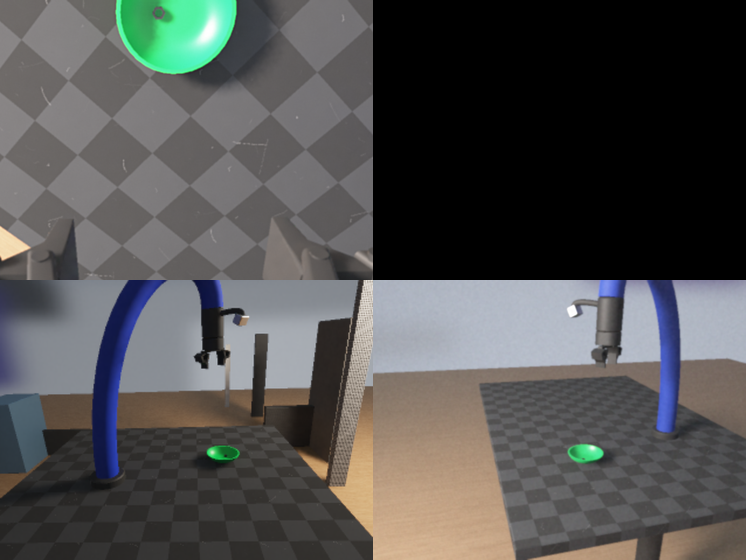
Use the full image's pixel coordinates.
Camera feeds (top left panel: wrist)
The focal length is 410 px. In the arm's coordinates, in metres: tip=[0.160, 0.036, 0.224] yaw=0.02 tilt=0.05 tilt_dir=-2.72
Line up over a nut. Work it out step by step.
Nut: pixel (161, 9)
Where the gripper would land: (163, 67)
Error right in the image: about -0.002 m
Error up in the image: about 0.049 m
Image right, in the arm's axes = (cos(yaw), sin(yaw)) = (cos(0.02), sin(0.02)) = (1.000, 0.020)
Image up, in the arm's axes = (-sin(yaw), cos(yaw)) = (-0.020, 1.000)
Move = error right * image right + error up * image up = -0.002 * (1.000, 0.020) + 0.049 * (-0.020, 1.000) = (-0.003, 0.049) m
Target = tip + move = (0.160, 0.036) + (-0.003, 0.049) = (0.157, 0.085) m
Distance to move = sqrt((-0.003)^2 + 0.049^2) = 0.049 m
Already lined up (within 0.02 m)? 0.049 >= 0.02, so no
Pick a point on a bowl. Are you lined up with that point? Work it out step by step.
Bowl: pixel (176, 32)
Where the gripper would land: (163, 67)
Error right in the image: about 0.011 m
Error up in the image: about 0.031 m
Image right, in the arm's axes = (cos(yaw), sin(yaw)) = (cos(0.02), sin(0.02)) = (1.000, 0.020)
Image up, in the arm's axes = (-sin(yaw), cos(yaw)) = (-0.020, 1.000)
Move = error right * image right + error up * image up = 0.011 * (1.000, 0.020) + 0.031 * (-0.020, 1.000) = (0.010, 0.031) m
Target = tip + move = (0.160, 0.036) + (0.010, 0.031) = (0.170, 0.067) m
Distance to move = sqrt(0.010^2 + 0.031^2) = 0.033 m
Lined up (within 0.02 m)? 0.033 >= 0.02, so no
